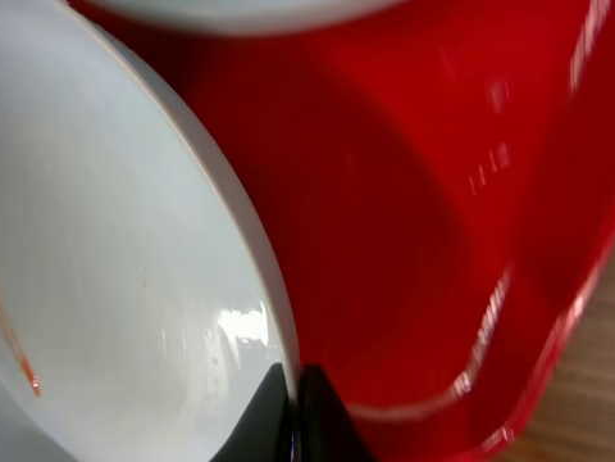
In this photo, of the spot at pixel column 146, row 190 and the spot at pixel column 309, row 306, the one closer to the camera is the spot at pixel column 146, row 190.
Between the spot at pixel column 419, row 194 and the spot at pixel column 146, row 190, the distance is 3 inches.
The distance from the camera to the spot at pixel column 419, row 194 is 4 inches.
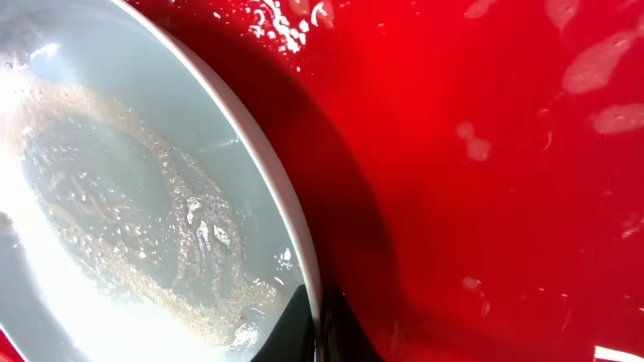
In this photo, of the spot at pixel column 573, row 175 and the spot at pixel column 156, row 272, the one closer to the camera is the spot at pixel column 573, row 175.
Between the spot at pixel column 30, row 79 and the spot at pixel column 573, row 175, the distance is 6 inches.
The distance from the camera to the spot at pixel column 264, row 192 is 3 inches.
